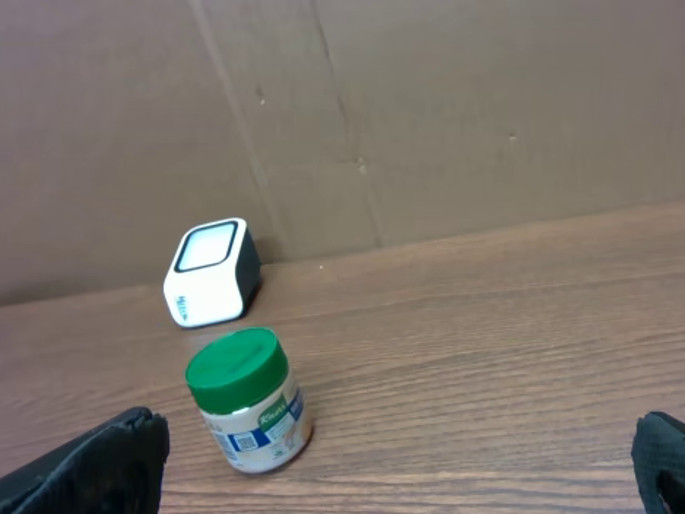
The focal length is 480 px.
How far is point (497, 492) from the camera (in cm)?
28.2
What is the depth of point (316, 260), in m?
0.669
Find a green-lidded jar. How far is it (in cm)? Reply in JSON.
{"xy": [240, 378], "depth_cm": 30.2}
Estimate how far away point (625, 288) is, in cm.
43.7
